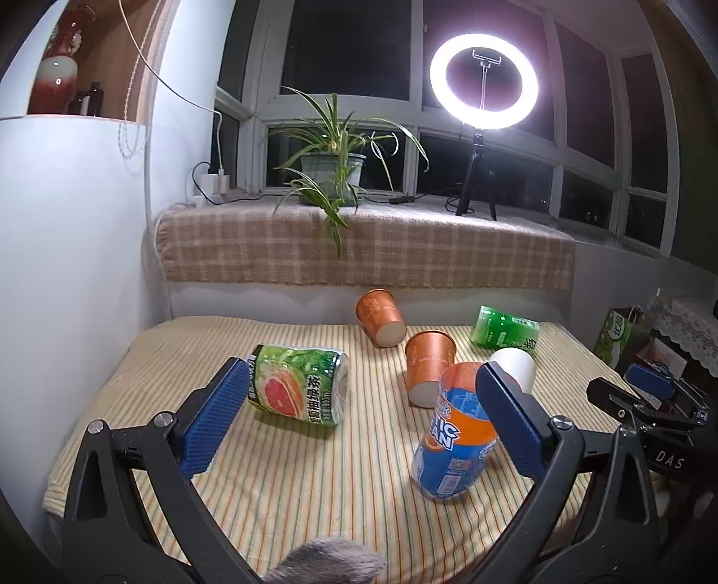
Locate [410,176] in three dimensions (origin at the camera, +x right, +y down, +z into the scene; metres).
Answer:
(0.223, -0.482, 1.154)

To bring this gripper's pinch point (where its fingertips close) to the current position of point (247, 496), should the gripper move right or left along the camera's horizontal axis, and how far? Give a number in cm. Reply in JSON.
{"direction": "left", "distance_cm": 10.1}

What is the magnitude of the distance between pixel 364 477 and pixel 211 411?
21.0cm

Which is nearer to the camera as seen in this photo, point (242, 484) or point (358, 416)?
point (242, 484)

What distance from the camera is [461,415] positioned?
0.532 feet

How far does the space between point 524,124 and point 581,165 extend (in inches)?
18.64

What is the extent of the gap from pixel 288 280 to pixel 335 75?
104.8 centimetres

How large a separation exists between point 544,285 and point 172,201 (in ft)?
2.87

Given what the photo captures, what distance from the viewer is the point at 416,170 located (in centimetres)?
114.1

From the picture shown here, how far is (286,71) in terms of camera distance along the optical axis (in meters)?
0.94

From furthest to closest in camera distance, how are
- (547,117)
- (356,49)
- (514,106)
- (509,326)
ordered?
(547,117)
(356,49)
(514,106)
(509,326)

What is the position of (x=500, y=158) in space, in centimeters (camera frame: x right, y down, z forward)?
(71.5, -64.3, 117.5)

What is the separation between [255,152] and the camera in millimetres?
1035

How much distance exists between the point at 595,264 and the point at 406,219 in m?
0.56

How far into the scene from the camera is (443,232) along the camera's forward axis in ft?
1.59

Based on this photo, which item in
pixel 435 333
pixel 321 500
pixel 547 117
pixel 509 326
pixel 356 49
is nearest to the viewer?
pixel 321 500

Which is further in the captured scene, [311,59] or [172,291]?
[311,59]

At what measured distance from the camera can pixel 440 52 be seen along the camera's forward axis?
467mm

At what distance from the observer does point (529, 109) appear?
0.45 m

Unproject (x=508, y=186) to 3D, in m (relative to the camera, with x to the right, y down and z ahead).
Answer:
(0.772, -0.511, 1.233)

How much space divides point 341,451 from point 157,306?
492mm

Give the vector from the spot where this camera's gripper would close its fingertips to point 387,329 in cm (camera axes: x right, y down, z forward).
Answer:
(4.2, 3.3, 28.3)

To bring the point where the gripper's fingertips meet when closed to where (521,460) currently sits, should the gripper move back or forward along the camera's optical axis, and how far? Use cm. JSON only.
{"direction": "back", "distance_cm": 6.9}

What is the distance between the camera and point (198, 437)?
0.06m

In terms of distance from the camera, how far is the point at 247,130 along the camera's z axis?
97.8cm

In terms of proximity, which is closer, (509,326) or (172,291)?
(509,326)

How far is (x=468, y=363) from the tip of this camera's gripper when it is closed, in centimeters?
11.0
